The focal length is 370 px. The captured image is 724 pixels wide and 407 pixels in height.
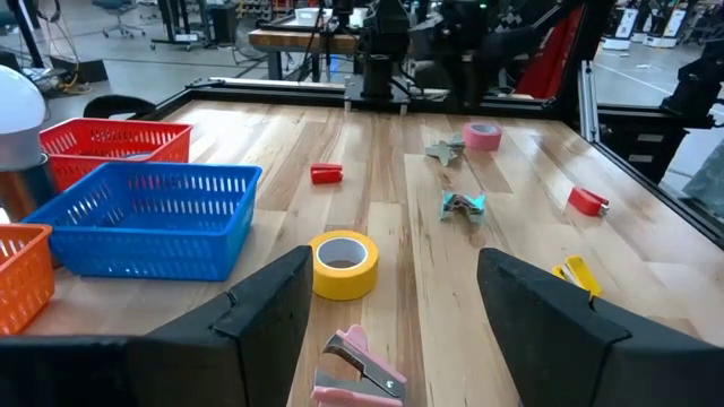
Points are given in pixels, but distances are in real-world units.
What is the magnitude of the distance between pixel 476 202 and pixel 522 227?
2.19 inches

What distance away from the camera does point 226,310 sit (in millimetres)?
67

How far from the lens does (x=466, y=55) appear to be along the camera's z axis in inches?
18.73

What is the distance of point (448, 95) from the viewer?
0.73m

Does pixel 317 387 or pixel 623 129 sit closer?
pixel 317 387

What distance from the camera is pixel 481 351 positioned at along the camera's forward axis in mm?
260

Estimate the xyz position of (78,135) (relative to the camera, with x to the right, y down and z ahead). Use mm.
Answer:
(-355, -90, 450)

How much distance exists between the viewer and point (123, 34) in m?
4.13

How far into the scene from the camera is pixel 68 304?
279mm

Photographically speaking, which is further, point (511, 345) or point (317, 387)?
point (317, 387)

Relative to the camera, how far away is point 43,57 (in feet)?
10.83

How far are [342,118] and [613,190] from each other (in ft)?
1.46

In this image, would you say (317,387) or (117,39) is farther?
(117,39)

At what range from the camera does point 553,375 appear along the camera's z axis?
0.236 feet

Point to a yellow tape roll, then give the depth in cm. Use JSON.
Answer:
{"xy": [342, 262], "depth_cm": 32.1}

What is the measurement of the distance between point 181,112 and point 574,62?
0.72 m

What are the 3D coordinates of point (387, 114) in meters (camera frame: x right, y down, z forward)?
(0.044, -0.180, 0.713)

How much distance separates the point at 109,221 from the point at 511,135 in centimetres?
59.9

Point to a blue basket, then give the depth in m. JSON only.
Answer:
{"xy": [148, 218], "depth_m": 0.373}
